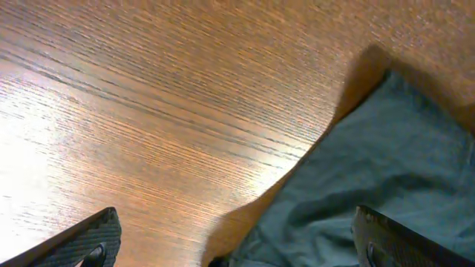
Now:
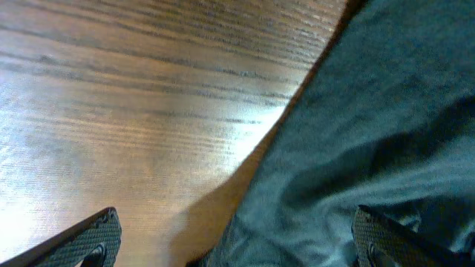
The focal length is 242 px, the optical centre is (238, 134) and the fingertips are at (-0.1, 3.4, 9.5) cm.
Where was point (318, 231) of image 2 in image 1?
[309, 247]
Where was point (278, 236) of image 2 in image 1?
[281, 246]
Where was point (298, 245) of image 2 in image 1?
[294, 255]
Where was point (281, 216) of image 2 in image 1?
[285, 232]
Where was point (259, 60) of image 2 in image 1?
[285, 135]
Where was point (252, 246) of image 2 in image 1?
[264, 248]
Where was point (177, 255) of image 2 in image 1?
[211, 249]
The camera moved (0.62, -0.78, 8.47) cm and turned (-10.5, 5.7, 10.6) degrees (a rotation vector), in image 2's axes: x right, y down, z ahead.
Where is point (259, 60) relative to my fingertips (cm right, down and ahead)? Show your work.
Match in image 1: (285, 135)
Lens distortion: small
Corrected for the turn = (285, 135) rotated by (10.5, -5.7, -10.6) degrees = (256, 84)
Parallax in y = 84 − 60 = 24 px
Pixels from centre = 84 − 134 = -50 px
Depth = (focal length × move down − pixels from centre × move ahead) ÷ parallax = (242 × (-0.78) − (-50) × 8.47) ÷ 24 = (-188.76 − (-423.5)) ÷ 24 = 234.74 ÷ 24 = 9.8 cm
Right of the camera = (x − centre x) × depth ÷ focal length = (259 − 238) × 9.8 ÷ 242 = 0.9 cm
Down from the camera = (y − centre y) × depth ÷ focal length = (60 − 134) × 9.8 ÷ 242 = -3.0 cm
From the fingertips = (right, down, depth) − fingertips = (0.9, -3.0, 9.8) − (-0.1, 3.4, 9.5) = (1.0, -6.4, 0.3) cm
Between the fingers? no
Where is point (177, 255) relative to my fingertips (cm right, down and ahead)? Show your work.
Match in image 1: (211, 249)
Lens distortion: small
Corrected for the turn = (211, 249) rotated by (10.5, -5.7, -10.6) degrees = (206, 205)
Parallax in y = 205 − 255 = -50 px
Pixels from centre = 205 − 134 = 71 px
Depth = (focal length × move down − pixels from centre × move ahead) ÷ parallax = (242 × (-0.78) − 71 × 8.47) ÷ (-50) = (-188.76 − 601.37) ÷ (-50) = -790.13 ÷ (-50) = 15.8 cm
Right of the camera = (x − centre x) × depth ÷ focal length = (177 − 238) × 15.8 ÷ 242 = -4.0 cm
Down from the camera = (y − centre y) × depth ÷ focal length = (255 − 134) × 15.8 ÷ 242 = 7.9 cm
From the fingertips = (right, down, depth) − fingertips = (-4.0, 7.9, 15.8) − (-0.1, 3.4, 9.5) = (-3.9, 4.5, 6.3) cm
Between the fingers? no
